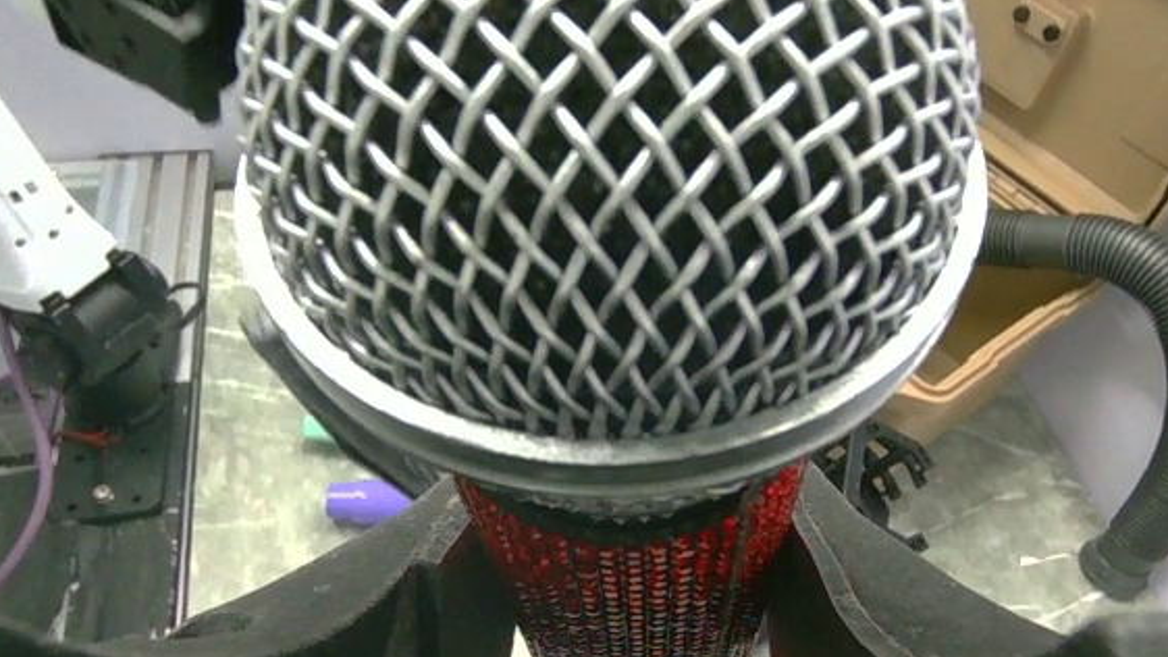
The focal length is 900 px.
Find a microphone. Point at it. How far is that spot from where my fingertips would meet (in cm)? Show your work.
Where the fingertips would meet: at (644, 458), depth ≈ 14.9 cm
Microphone: at (609, 194), depth ≈ 5.7 cm
Forward = object depth - fingertip depth = 5.7 - 14.9 = -9.2 cm
Right of the fingertips ≈ 0.1 cm
Down from the fingertips ≈ -2.8 cm
Distance = √(forward² + right² + down²) = √((-9.2)² + 0.1² + (-2.8)²) = 9.6 cm
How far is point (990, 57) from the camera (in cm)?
73.2
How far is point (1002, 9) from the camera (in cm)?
70.7
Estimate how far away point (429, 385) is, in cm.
6.7
